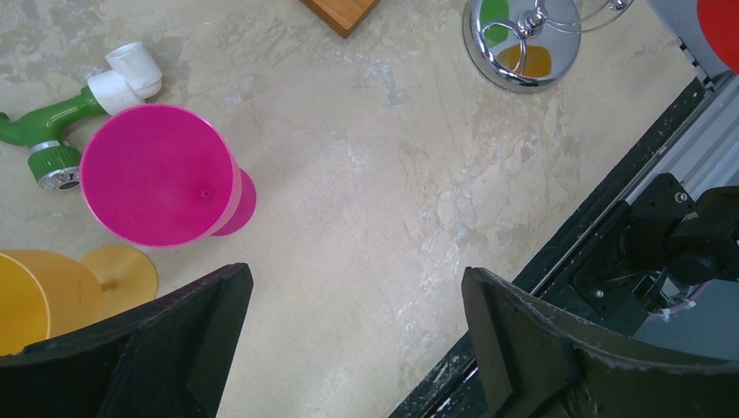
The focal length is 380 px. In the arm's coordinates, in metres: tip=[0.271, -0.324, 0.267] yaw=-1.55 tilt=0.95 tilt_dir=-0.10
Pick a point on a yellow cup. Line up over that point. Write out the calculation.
Yellow cup: pixel (63, 293)
Going straight down, the gripper lands at: (323, 256)
Gap right in the image ≈ -0.158 m
Gap up in the image ≈ -0.018 m
Image right, in the arm's axes = (cos(yaw), sin(yaw)) = (cos(-1.55), sin(-1.55)) = (0.021, -1.000)
Image up, in the arm's axes = (-sin(yaw), cos(yaw)) = (1.000, 0.021)
Move = gap right × image right + gap up × image up = -0.158 × (0.021, -1.000) + (-0.018) × (1.000, 0.021) = (-0.021, 0.158) m
Goal = tip + move = (0.271, -0.324) + (-0.021, 0.158) = (0.250, -0.166) m
Distance to move = √((-0.021)² + 0.158²) = 0.159 m
Lined up already (within 0.02 m)? 0.159 ≥ 0.02, so no
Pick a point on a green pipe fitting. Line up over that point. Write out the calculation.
Green pipe fitting: pixel (34, 132)
Going straight down, the gripper lands at: (323, 256)
Gap right in the image ≈ -0.254 m
Gap up in the image ≈ 0.107 m
Image right, in the arm's axes = (cos(yaw), sin(yaw)) = (cos(-1.55), sin(-1.55)) = (0.021, -1.000)
Image up, in the arm's axes = (-sin(yaw), cos(yaw)) = (1.000, 0.021)
Move = gap right × image right + gap up × image up = -0.254 × (0.021, -1.000) + 0.107 × (1.000, 0.021) = (0.102, 0.256) m
Goal = tip + move = (0.271, -0.324) + (0.102, 0.256) = (0.373, -0.068) m
Distance to move = √(0.102² + 0.256²) = 0.276 m
Lined up already (within 0.02 m)? 0.276 ≥ 0.02, so no
